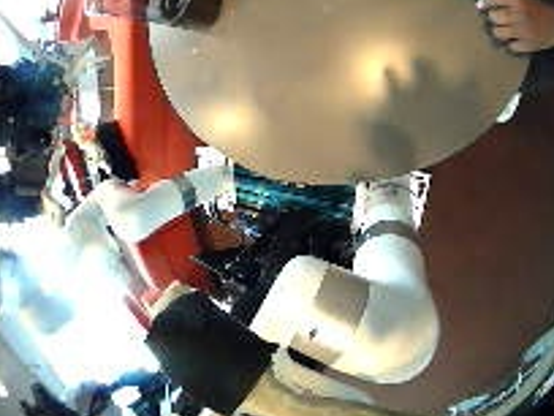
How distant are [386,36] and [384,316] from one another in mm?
339

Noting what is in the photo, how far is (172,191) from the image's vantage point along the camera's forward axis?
421mm

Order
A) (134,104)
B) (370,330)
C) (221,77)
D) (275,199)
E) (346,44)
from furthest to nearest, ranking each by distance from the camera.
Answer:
1. (134,104)
2. (275,199)
3. (221,77)
4. (346,44)
5. (370,330)

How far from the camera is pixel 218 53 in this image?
0.335 metres

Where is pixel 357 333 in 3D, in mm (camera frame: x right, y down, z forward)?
(66, 104, 155)

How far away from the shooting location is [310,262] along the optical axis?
0.203 meters

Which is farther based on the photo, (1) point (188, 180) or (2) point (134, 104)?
(2) point (134, 104)

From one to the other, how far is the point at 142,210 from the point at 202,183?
168 millimetres

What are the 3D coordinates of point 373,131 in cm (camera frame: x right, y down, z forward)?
(15.1, -10.9, 28.7)

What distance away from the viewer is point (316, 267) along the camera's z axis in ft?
0.641

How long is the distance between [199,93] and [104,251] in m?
0.405

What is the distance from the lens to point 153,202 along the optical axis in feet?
1.247

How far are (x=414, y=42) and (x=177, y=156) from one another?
4.282 feet

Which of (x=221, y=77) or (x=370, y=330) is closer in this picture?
(x=370, y=330)

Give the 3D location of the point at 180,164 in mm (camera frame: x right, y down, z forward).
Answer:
(-640, -273, 1247)

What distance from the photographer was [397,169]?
0.295 metres

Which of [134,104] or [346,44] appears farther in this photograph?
[134,104]

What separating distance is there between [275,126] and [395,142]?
206mm

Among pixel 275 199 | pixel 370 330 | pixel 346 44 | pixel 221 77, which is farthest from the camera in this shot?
pixel 275 199

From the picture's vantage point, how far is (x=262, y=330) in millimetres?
178

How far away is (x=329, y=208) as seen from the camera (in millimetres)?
463

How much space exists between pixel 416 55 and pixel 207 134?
440 mm

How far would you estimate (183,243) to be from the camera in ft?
6.050
